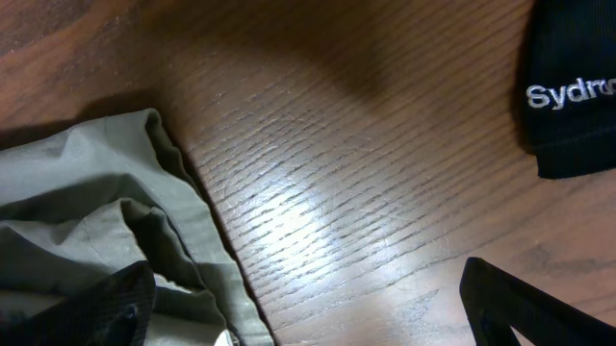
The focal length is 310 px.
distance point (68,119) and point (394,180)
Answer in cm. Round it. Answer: 14
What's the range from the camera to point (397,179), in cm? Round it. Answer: 14
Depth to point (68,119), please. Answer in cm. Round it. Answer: 13
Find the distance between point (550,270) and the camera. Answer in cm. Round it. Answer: 16
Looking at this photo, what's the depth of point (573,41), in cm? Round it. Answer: 11
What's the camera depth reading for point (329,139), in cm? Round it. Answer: 13
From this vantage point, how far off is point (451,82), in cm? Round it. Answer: 12
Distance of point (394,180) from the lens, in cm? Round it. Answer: 14
